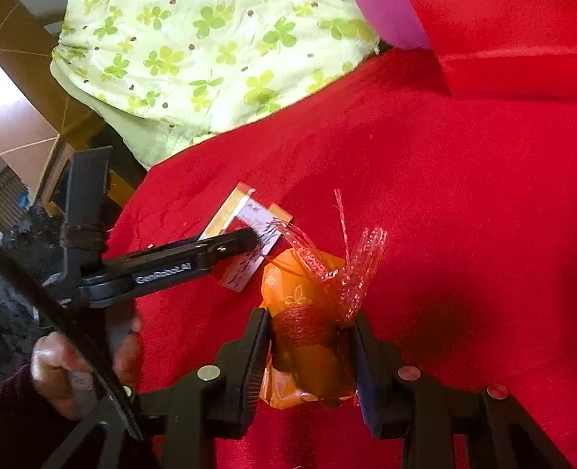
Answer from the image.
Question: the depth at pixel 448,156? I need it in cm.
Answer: Maybe 19.5 cm.

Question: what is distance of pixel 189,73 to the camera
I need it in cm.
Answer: Somewhere near 77.7 cm.

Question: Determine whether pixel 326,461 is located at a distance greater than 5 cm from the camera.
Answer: yes

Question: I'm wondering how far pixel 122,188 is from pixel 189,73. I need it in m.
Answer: Approximately 0.475 m.

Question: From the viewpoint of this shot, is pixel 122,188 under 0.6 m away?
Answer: no

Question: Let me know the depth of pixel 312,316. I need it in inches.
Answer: That's 4.3 in.

